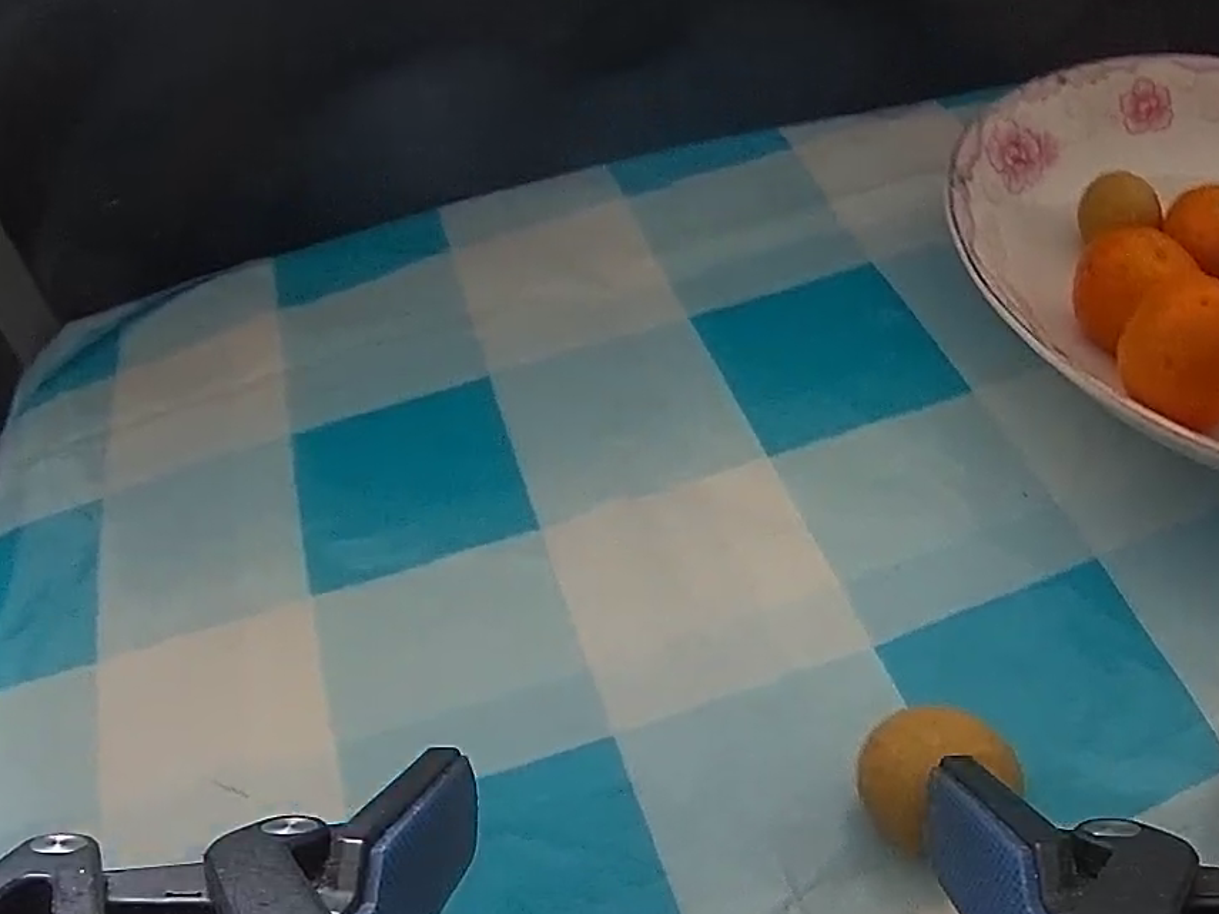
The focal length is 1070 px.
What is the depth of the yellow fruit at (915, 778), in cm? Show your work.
True size ≈ 2.5 cm
Endpoints: (866, 807), (994, 732)
Size in pixels = √((994 − 866)² + (807 − 732)²) = 148 px
Distance from the camera = focal length × true size / size in pixels = 1070 × 2.5 / 148 = 18.1 cm
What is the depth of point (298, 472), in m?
0.251
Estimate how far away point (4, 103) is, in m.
0.240
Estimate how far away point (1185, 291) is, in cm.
20.6
